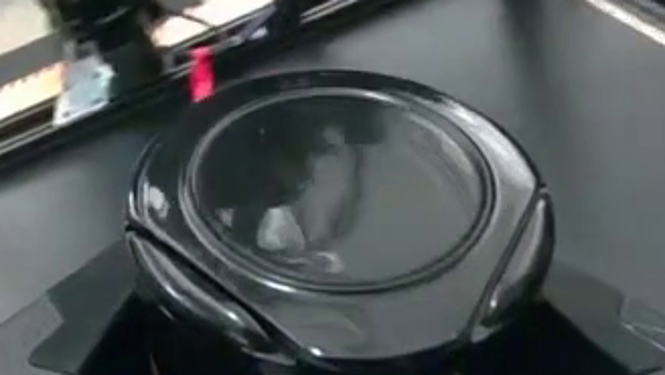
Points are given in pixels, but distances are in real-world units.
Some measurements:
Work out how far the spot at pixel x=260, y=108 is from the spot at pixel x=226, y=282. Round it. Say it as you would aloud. one inch
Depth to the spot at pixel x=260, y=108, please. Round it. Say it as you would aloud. three inches
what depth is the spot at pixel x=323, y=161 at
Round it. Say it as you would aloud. three inches
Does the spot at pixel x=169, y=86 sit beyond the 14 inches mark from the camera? yes
